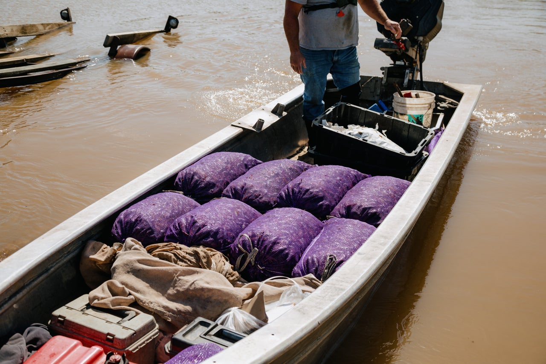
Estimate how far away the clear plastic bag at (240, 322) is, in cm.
230.3
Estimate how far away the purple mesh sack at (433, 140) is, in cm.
440.6
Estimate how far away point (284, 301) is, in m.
2.445
